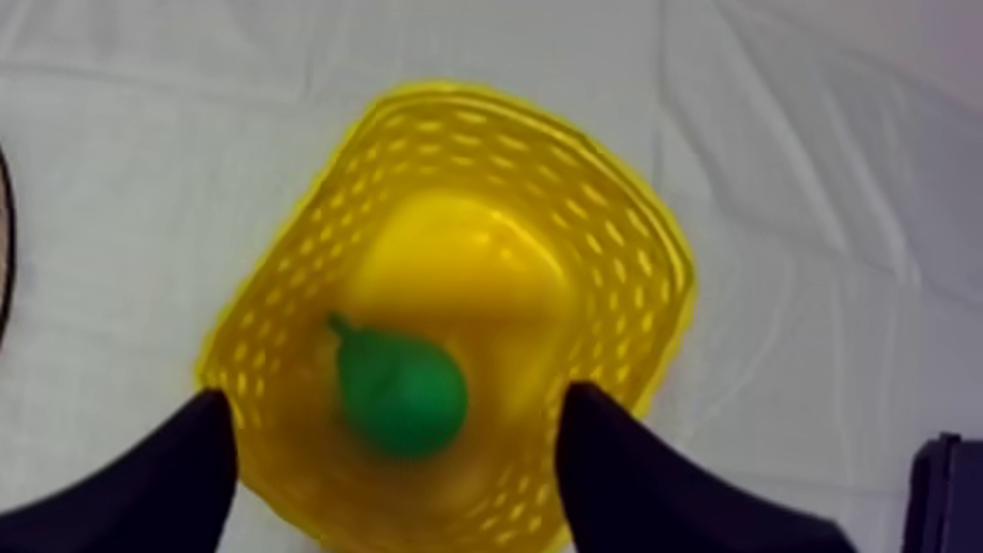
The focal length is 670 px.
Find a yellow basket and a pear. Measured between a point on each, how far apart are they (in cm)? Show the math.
Yellow basket: pixel (513, 112), depth ≈ 30.1 cm
Pear: pixel (404, 391), depth ≈ 33.0 cm
Gap across the image ≈ 14.2 cm
Depth gap = 33.0 - 30.1 = 2.9 cm
Distance = √(gap across the image² + depth gap²) = √(14.2² + 2.9²) = 14.5 cm
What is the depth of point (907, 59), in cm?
44.6
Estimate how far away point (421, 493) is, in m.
0.344
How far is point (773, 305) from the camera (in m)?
0.401
